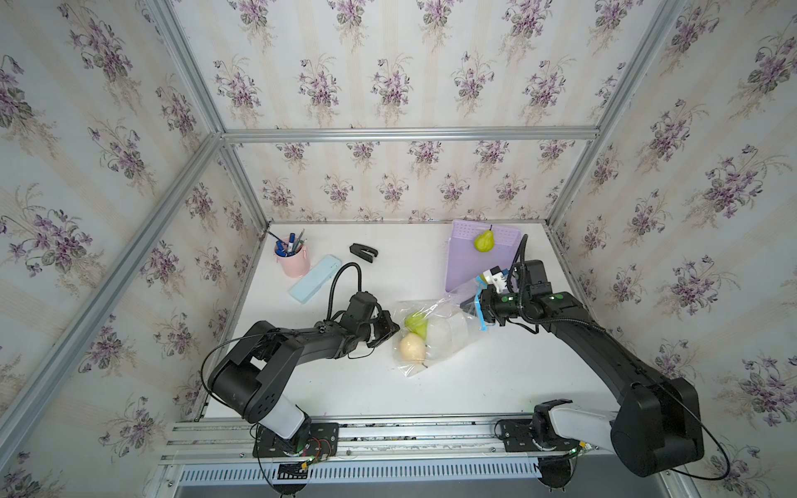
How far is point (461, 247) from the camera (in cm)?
115.2
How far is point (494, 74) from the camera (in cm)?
87.0
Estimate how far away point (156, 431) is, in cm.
71.7
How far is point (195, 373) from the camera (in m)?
0.854
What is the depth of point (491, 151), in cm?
105.4
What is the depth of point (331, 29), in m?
0.775
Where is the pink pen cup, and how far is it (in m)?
(298, 264), 1.028 m
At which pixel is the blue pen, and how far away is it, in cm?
(292, 236), 101.7 cm
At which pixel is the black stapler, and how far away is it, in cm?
(357, 250), 111.7 cm
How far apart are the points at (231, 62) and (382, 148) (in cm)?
47.5
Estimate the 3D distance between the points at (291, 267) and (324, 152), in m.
0.411
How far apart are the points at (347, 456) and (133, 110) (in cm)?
92.4
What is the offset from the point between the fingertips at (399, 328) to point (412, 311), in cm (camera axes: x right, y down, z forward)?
3.7, -5.4, -0.3
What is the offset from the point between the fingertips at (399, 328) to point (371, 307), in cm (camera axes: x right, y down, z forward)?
-6.9, -9.2, -15.8
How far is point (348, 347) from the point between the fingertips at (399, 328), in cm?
24.6
